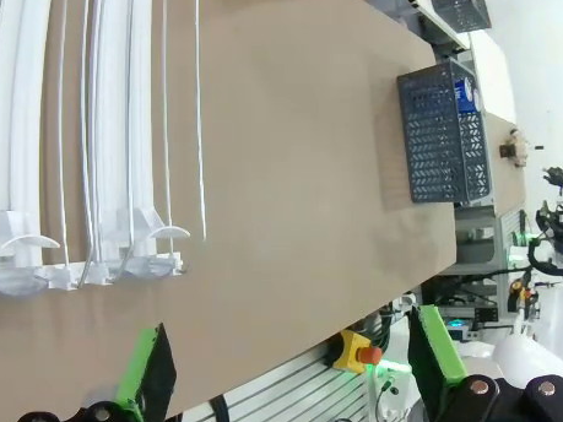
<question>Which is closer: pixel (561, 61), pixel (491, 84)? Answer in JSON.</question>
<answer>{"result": "pixel (491, 84)"}</answer>
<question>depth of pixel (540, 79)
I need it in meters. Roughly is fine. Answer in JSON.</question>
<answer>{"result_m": 4.1}</answer>
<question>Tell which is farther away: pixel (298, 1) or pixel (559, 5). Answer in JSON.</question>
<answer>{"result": "pixel (559, 5)"}</answer>
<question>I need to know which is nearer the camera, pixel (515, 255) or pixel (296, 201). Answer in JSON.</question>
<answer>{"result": "pixel (296, 201)"}</answer>
